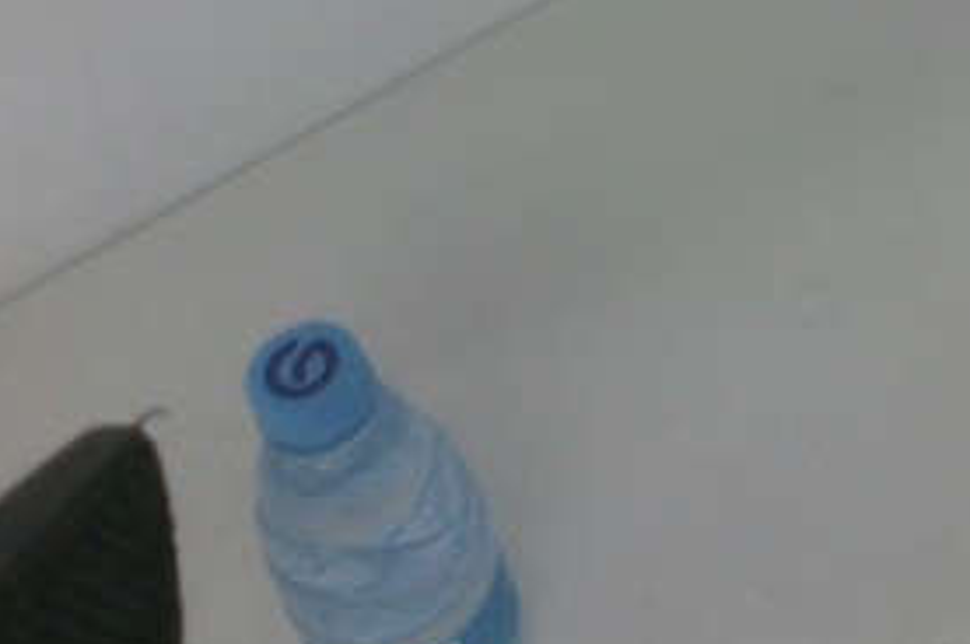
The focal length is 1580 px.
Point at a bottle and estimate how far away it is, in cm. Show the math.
Position in the image: (390, 575)
Edges: (269, 567), (476, 490)
Size in the image = √((476 - 269)² + (567 - 490)²) = 221 px
True size ≈ 6.1 cm
Depth = focal length · true size / size in the image = 1580 · 6.1 / 221 = 43.6 cm
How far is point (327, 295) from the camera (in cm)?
64.2
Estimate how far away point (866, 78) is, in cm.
68.2
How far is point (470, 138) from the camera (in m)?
0.69
